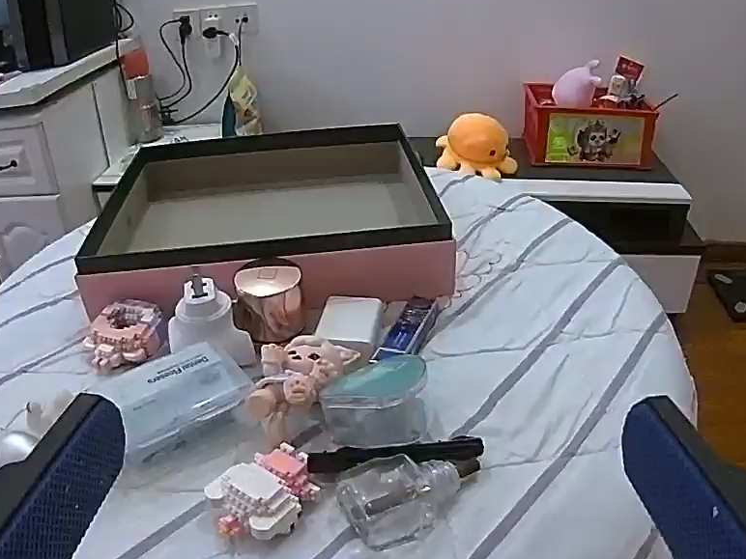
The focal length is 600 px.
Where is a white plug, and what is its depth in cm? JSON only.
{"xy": [207, 320], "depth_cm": 37.0}
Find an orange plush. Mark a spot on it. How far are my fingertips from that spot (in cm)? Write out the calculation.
Where the fingertips would meet: at (375, 397), depth: about 12.9 cm
Orange plush: at (473, 141), depth: about 136.7 cm
Forward = object depth - fingertip depth = 136.7 - 12.9 = 123.8 cm
Right of the fingertips: about 23.8 cm
Down from the fingertips: about -25.1 cm
Straight-line distance = sqrt(forward^2 + right^2 + down^2) = sqrt(123.8^2 + 23.8^2 + (-25.1)^2) = 128.5 cm
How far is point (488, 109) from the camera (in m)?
1.63
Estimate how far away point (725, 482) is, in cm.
7.5
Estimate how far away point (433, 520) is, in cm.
27.1
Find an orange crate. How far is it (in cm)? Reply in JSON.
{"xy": [588, 126], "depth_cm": 140.4}
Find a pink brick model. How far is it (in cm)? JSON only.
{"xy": [125, 329], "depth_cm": 38.6}
